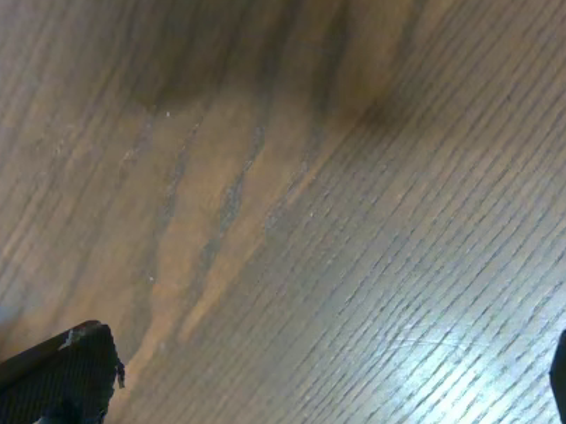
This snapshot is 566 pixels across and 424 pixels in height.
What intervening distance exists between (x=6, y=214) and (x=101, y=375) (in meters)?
0.150

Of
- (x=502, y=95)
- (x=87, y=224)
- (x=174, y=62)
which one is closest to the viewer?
(x=502, y=95)

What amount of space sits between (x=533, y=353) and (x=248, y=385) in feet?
0.377

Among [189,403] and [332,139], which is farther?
[189,403]

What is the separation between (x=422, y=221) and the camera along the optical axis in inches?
6.49

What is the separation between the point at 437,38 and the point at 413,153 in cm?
4.1

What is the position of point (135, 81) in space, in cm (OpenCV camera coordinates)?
(-5.8, -5.2, 18.5)

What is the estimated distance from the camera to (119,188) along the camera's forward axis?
196 mm

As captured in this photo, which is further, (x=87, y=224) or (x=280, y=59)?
(x=87, y=224)

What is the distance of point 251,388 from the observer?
197 mm

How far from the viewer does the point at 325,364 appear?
0.610 feet

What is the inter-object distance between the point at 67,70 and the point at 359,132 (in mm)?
122

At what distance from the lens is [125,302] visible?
206mm

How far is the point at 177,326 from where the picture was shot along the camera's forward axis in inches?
7.92

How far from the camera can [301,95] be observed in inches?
6.62

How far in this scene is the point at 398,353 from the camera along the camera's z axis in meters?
0.177

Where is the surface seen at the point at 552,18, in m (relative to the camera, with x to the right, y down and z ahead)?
(0.090, -0.064, 0.141)

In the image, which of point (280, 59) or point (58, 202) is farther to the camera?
point (58, 202)

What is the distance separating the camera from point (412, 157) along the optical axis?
0.161m

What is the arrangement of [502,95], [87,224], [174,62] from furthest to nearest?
[87,224] → [174,62] → [502,95]

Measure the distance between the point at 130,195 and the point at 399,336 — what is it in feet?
0.405

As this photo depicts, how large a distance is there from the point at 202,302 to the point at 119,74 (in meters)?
0.098

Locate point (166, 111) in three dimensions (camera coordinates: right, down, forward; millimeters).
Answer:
(-46, -40, 184)
